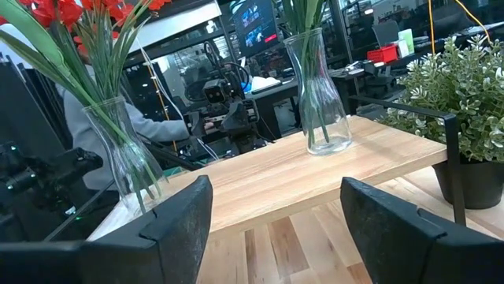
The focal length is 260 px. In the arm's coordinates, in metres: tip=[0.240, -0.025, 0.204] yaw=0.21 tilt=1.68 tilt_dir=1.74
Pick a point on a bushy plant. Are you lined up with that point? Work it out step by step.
Bushy plant: at (453, 81)
Spot straight below the gripper: below the image
Error right in the image ≈ 0.227 m
Error up in the image ≈ 0.206 m
Image right, in the arm's axes = (cos(yaw), sin(yaw)) = (cos(0.21), sin(0.21)) = (0.978, 0.208)
Image up, in the arm's axes = (-sin(yaw), cos(yaw)) = (-0.208, 0.978)
Move = error right × image right + error up × image up = 0.227 × (0.978, 0.208) + 0.206 × (-0.208, 0.978) = (0.179, 0.249) m
Goal = tip + move = (0.240, -0.025) + (0.179, 0.249) = (0.419, 0.224) m
Distance to move = √(0.179² + 0.249²) = 0.307 m
Lined up (within 0.02 m)? 0.307 ≥ 0.02, so no
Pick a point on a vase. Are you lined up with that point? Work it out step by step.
Vase: at (326, 129)
Spot straight below the gripper: below the image
Error right in the image ≈ 0.067 m
Error up in the image ≈ 0.211 m
Image right, in the arm's axes = (cos(yaw), sin(yaw)) = (cos(0.21), sin(0.21)) = (0.978, 0.208)
Image up, in the arm's axes = (-sin(yaw), cos(yaw)) = (-0.208, 0.978)
Move = error right × image right + error up × image up = 0.067 × (0.978, 0.208) + 0.211 × (-0.208, 0.978) = (0.022, 0.220) m
Goal = tip + move = (0.240, -0.025) + (0.022, 0.220) = (0.262, 0.195) m
Distance to move = √(0.022² + 0.220²) = 0.221 m
Lined up (within 0.02 m)? 0.221 ≥ 0.02, so no
